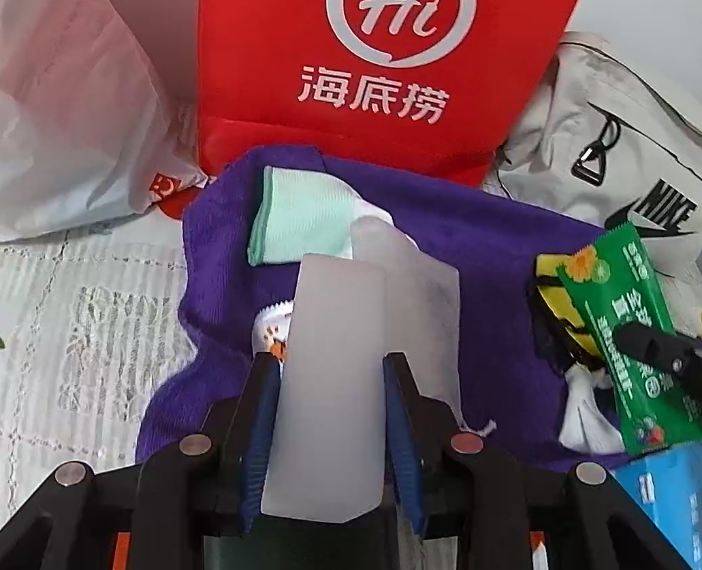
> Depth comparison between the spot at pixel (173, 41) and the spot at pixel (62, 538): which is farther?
spot at pixel (173, 41)
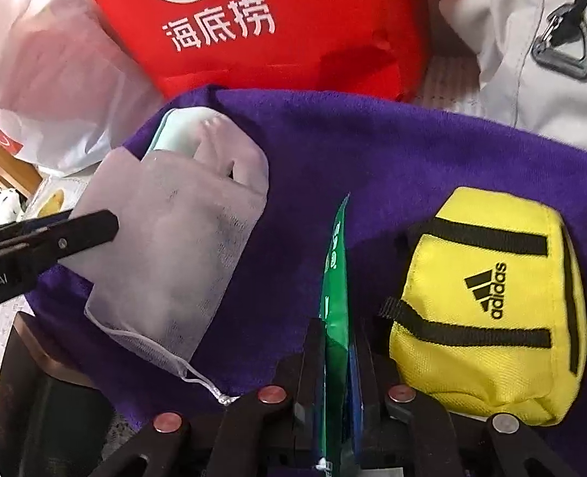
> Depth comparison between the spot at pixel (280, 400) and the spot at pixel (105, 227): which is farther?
spot at pixel (105, 227)
